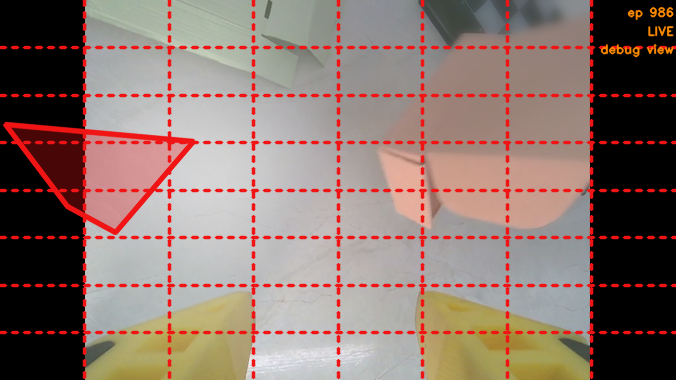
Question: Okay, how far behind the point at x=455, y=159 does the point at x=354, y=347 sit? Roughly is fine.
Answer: 13 cm

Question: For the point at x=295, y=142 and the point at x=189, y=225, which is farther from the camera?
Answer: The point at x=295, y=142

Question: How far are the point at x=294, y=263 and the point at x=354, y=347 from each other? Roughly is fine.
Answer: 11 cm

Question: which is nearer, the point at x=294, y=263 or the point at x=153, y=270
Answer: The point at x=153, y=270

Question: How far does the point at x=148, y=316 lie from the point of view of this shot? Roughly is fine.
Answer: 26 cm

